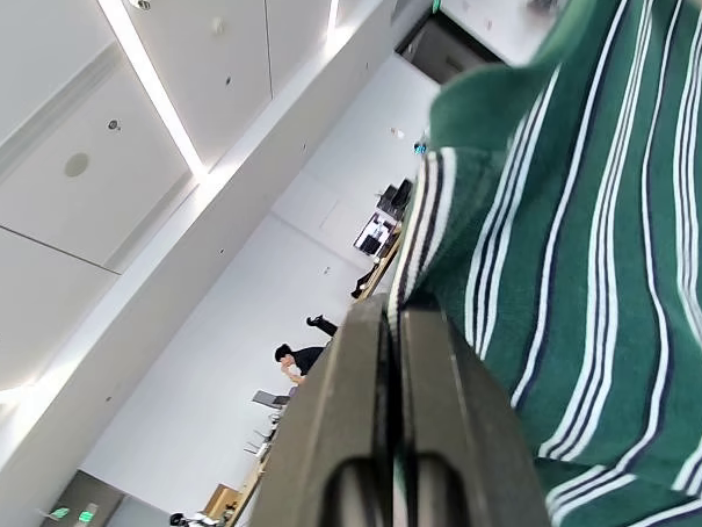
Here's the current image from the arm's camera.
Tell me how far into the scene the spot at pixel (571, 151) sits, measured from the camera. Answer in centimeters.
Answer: The spot at pixel (571, 151) sits about 13.4cm away.
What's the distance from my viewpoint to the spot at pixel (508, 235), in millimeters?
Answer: The spot at pixel (508, 235) sits about 114mm away.
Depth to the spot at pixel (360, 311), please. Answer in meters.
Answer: Maybe 0.076m.
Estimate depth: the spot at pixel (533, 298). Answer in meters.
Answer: I'd say 0.111m.
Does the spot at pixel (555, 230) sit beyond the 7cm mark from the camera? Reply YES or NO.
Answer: YES.
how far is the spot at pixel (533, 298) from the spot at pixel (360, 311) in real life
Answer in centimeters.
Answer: They're about 6.7cm apart.
